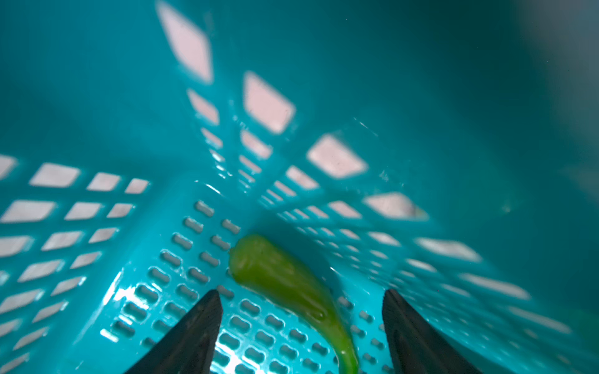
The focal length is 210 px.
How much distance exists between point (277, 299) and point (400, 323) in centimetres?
7.7

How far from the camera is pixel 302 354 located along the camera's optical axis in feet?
0.517

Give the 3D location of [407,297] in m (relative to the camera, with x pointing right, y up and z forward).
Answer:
(0.065, -0.065, 0.127)

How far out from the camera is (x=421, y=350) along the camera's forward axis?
0.065m

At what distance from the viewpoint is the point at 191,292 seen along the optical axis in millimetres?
146

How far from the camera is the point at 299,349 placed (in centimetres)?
15.8

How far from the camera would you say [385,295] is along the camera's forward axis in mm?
90

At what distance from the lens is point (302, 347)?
0.158m

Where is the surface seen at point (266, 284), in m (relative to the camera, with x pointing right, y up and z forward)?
(-0.021, -0.058, 0.128)

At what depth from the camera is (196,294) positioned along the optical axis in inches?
5.75

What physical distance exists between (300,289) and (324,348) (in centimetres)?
6.6

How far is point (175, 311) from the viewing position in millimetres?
144

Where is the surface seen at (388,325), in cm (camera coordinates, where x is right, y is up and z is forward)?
(3.7, -5.6, 8.8)

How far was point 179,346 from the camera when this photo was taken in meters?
0.067
